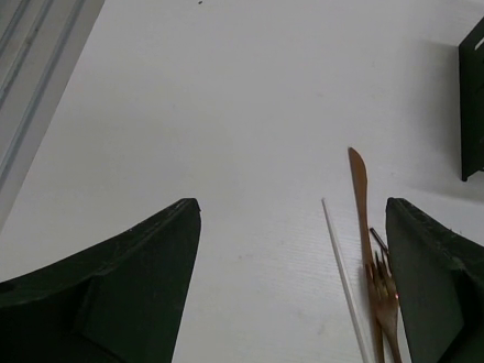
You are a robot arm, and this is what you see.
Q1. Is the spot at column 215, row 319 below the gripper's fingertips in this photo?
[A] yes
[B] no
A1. A

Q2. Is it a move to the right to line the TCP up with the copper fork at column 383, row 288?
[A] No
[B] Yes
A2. B

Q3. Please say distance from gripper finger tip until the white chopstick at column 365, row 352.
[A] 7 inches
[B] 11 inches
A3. B

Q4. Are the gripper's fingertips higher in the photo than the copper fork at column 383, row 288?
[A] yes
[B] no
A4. A

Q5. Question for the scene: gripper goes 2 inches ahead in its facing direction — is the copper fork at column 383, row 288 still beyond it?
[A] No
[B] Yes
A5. B

